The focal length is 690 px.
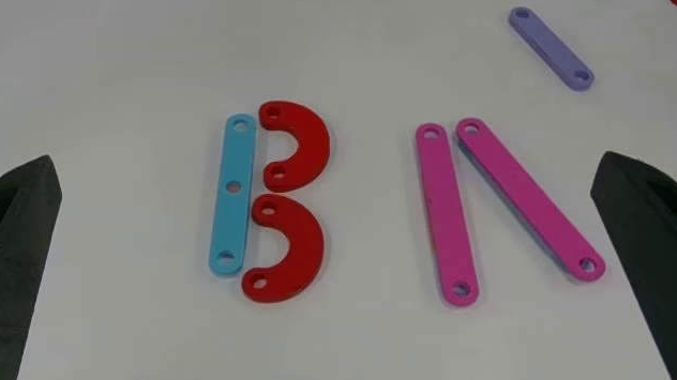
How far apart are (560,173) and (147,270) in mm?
254

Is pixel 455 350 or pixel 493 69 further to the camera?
pixel 493 69

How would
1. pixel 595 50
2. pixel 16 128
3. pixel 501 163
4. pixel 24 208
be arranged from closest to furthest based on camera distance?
pixel 24 208, pixel 501 163, pixel 16 128, pixel 595 50

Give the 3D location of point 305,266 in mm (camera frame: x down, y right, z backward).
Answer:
(42, -19, -385)

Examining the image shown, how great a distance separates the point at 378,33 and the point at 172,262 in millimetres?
229

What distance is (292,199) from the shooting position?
417 mm

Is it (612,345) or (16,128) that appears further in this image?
(16,128)

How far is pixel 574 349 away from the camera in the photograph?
0.37m

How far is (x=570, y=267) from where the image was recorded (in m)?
0.39

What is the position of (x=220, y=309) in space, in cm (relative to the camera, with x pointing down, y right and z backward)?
(6.6, -6.6, -37.5)

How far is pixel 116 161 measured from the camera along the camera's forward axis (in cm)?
43.6

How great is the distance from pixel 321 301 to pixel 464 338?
0.08 meters

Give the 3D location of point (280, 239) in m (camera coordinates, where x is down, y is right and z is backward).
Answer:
(0.029, -0.035, -0.401)

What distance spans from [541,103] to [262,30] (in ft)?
0.67

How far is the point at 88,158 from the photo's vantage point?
438 millimetres

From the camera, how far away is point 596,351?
1.198 feet

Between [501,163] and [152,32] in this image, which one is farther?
[152,32]

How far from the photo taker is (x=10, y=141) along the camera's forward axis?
1.460 ft

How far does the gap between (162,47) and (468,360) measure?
1.012ft

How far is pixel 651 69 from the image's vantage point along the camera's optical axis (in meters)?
0.48

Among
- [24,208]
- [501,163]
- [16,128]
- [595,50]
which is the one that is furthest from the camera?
[595,50]

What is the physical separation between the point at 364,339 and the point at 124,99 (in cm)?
24.0

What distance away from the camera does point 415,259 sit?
0.40m
